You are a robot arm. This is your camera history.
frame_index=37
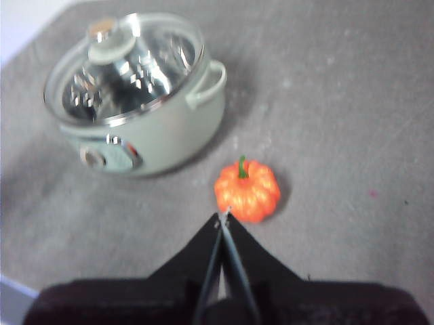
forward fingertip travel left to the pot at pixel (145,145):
26.3 cm.
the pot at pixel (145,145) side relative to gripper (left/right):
Left.
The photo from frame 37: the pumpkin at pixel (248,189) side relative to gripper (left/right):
Right.
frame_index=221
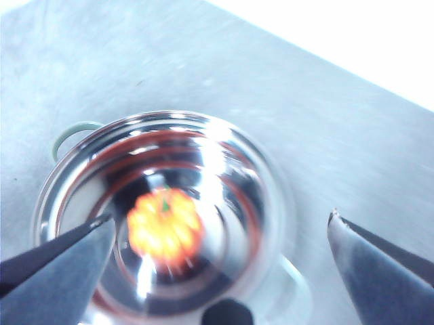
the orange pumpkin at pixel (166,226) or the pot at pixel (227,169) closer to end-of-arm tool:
The orange pumpkin.
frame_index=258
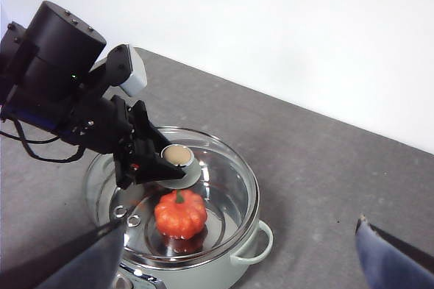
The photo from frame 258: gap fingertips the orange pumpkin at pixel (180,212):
38.5 cm.
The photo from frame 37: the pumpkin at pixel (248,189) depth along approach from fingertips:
21.5 cm.
